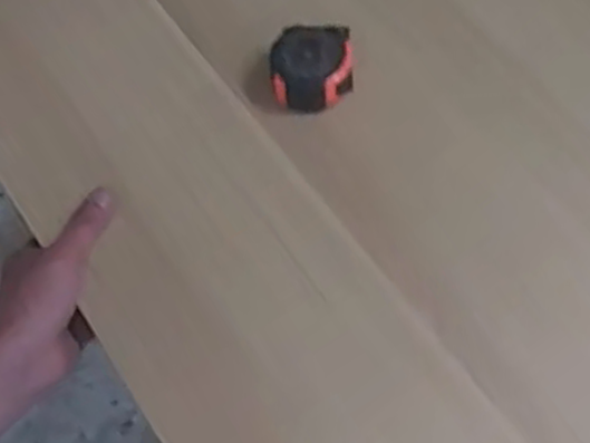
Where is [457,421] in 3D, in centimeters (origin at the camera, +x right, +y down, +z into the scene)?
(11.2, 13.6, 60.3)

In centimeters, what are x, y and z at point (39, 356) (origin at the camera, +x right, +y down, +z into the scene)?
(-15.7, 8.3, 56.6)

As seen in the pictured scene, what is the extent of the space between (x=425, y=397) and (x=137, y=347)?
0.662ft

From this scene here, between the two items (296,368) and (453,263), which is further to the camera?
(453,263)

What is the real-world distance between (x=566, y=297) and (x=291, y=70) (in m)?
0.309

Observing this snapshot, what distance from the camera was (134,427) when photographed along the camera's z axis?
1495mm

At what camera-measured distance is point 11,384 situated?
54.6 cm

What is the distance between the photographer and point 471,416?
60.2 cm

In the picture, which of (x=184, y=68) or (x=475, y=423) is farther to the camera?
(x=184, y=68)

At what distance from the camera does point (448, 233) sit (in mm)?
748

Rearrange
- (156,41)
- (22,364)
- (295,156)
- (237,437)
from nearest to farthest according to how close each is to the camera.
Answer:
(22,364) < (237,437) < (295,156) < (156,41)

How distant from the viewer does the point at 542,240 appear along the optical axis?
748 millimetres

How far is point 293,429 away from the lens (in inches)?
24.18

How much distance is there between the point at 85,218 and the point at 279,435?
205 millimetres

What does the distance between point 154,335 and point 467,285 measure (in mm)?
279

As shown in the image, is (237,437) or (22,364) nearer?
(22,364)

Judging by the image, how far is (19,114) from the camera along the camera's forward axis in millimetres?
794

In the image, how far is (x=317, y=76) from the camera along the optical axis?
65.5 cm

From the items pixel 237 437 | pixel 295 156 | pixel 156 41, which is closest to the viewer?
pixel 237 437

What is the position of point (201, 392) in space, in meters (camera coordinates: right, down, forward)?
(-0.063, 0.116, 0.619)

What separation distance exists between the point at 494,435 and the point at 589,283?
0.211m

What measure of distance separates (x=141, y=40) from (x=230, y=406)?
1.181 feet

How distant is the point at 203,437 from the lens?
23.96 inches
